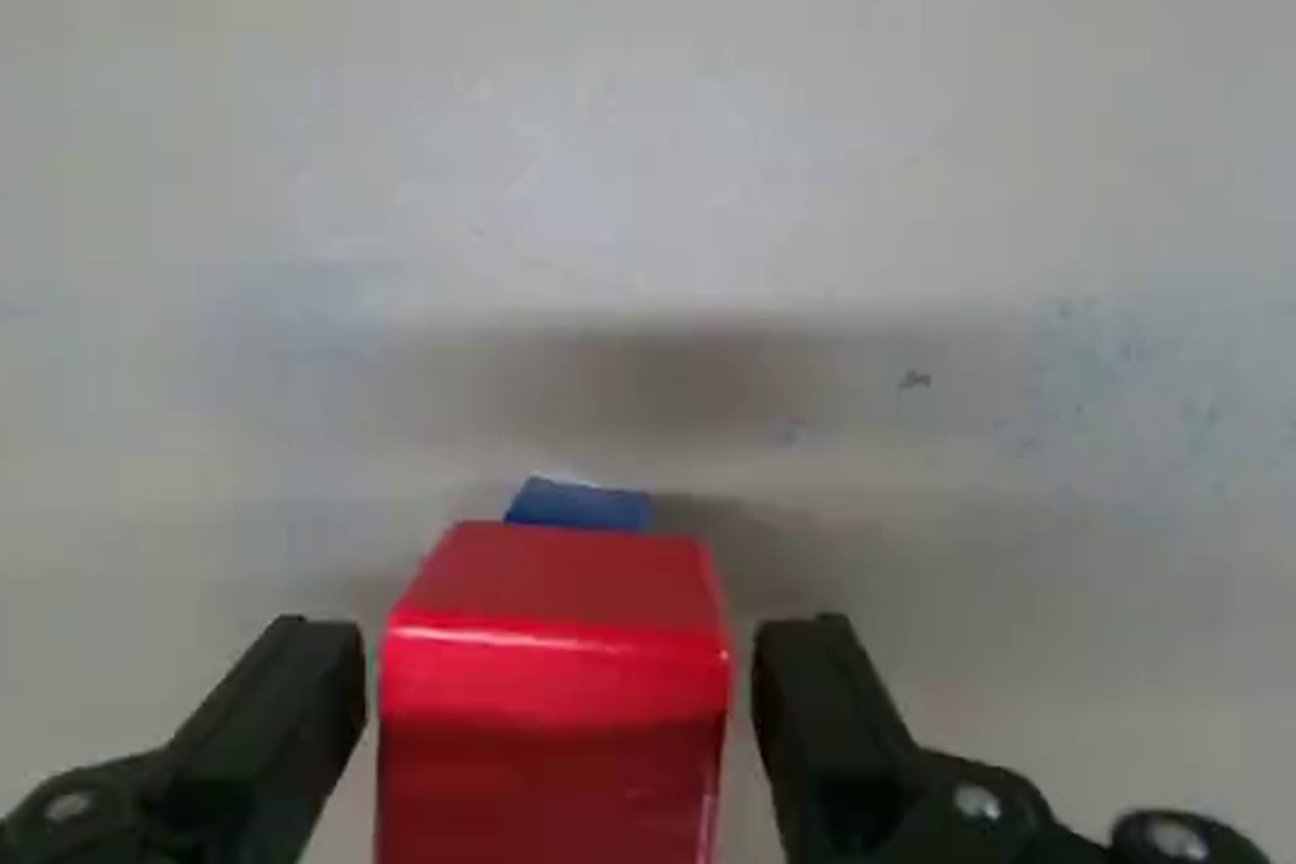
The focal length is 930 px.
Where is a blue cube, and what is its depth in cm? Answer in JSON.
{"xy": [581, 507], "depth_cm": 22.0}
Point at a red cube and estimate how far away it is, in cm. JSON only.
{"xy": [547, 721], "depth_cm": 12.3}
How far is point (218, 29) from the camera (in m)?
0.225
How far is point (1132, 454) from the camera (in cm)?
22.7
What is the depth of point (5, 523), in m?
0.237
